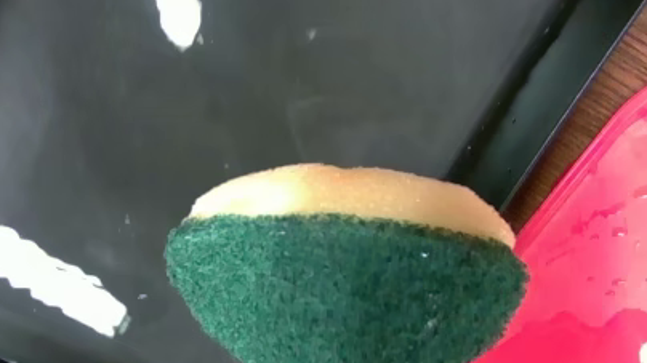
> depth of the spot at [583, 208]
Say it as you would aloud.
Nineteen centimetres
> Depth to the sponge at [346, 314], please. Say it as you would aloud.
Seven centimetres
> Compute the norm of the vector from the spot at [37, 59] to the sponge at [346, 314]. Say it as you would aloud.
Sixteen centimetres
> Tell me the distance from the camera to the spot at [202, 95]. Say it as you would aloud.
Eighteen centimetres
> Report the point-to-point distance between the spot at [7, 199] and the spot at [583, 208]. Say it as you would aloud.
Twenty-one centimetres
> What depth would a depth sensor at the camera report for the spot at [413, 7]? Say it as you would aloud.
Seventeen centimetres
